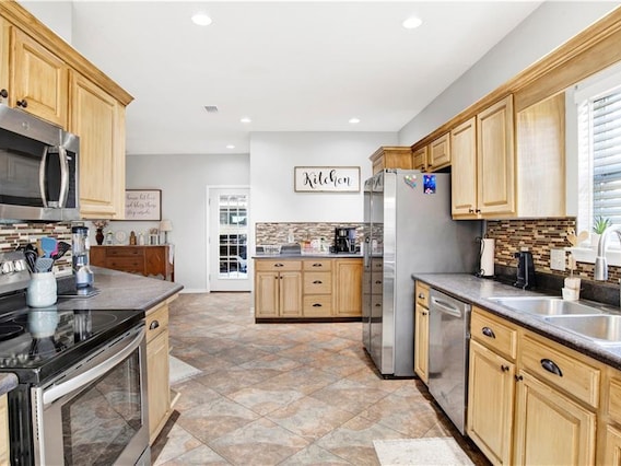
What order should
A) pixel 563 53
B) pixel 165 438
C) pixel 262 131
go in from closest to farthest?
pixel 563 53 → pixel 165 438 → pixel 262 131

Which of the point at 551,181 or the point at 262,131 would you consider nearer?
the point at 551,181

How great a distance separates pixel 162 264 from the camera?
6359mm

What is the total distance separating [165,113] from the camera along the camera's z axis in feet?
14.8

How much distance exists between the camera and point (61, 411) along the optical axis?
112 centimetres

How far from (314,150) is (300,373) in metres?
3.31

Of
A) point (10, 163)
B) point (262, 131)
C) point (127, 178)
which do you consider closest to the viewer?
point (10, 163)

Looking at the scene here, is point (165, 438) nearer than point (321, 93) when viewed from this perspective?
Yes

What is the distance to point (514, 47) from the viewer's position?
8.82 ft

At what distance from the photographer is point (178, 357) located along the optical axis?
3.57 metres

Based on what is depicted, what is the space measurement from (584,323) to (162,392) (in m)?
2.24

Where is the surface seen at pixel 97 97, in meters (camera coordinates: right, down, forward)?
(-1.25, -0.79, 2.08)

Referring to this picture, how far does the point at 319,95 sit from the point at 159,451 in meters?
3.50

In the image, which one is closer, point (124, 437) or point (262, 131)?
point (124, 437)

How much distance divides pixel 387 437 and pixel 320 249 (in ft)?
10.9

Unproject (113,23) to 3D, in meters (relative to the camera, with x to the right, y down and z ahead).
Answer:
(-1.39, -1.47, 2.49)

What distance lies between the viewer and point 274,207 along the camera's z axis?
537 cm

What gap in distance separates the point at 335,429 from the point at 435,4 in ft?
9.24

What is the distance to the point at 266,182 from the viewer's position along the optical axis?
5.35 m

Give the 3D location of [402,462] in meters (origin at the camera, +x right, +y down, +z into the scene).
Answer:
(0.51, 1.27, 2.03)

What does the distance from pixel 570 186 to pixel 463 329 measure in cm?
106

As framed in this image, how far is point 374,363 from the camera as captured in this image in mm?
3413

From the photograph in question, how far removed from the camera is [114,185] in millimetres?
2260
